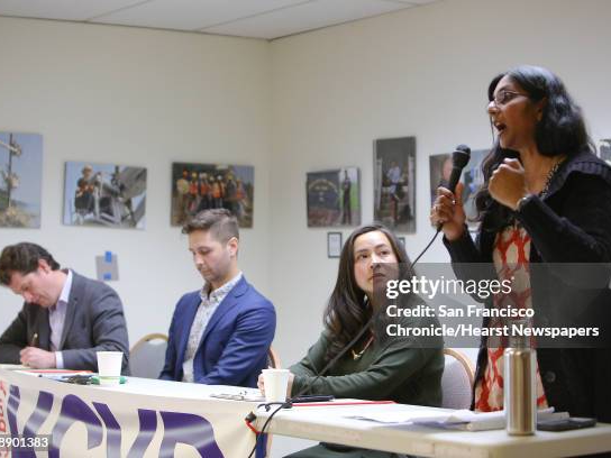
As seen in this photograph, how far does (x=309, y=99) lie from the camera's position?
18.9 feet

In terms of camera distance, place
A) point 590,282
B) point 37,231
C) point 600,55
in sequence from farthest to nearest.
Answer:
point 37,231 → point 600,55 → point 590,282

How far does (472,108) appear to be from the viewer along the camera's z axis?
190 inches

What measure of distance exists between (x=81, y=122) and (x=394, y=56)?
1.80 metres

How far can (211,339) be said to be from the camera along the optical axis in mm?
3789

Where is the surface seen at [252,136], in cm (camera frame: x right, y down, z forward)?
(-33, -57, 594)

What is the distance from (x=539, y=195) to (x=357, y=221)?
3160 millimetres

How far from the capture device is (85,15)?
534cm

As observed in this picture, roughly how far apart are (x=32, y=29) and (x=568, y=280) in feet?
13.5

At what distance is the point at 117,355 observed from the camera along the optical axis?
3.19 metres

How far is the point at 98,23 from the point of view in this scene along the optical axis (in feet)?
18.1

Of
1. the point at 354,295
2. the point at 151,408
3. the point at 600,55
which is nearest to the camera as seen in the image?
the point at 151,408

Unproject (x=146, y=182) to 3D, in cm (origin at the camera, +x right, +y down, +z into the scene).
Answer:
(-92, -27, 563)

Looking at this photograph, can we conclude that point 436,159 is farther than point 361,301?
Yes

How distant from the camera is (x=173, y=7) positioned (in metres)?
5.22

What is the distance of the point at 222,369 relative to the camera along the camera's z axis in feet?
11.9

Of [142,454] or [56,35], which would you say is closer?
[142,454]

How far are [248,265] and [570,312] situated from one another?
155 inches

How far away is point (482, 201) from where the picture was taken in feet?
7.67

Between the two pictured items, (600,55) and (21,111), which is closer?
(600,55)

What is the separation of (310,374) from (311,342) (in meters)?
2.39

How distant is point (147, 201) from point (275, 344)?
1.15 m

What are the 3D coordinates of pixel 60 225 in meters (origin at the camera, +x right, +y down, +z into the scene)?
(-1.37, -0.02, 5.40)
